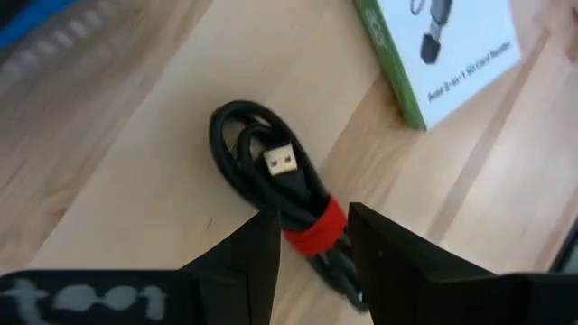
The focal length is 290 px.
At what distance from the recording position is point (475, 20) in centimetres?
16.2

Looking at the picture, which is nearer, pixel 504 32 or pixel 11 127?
pixel 11 127

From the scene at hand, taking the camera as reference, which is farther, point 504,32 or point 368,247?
point 504,32

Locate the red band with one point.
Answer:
[311,232]

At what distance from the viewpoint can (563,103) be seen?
0.225 meters

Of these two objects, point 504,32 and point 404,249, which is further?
point 504,32

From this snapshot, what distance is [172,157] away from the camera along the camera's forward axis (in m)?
0.129

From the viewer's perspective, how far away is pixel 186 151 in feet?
0.428

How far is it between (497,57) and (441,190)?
3.39 inches

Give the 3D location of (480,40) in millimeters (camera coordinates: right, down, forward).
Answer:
(108, -72, 165)

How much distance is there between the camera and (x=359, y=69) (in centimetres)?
15.6

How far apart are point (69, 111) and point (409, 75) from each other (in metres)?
0.154

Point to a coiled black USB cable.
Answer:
[270,176]

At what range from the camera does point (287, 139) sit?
0.133 m

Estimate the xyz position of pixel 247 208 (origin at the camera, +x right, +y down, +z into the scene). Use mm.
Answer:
(-21, 21, 145)

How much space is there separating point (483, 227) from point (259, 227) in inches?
7.87

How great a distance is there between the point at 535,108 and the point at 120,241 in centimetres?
28.0

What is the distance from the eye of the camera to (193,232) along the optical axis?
5.38 inches

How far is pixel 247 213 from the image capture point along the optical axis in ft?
0.475
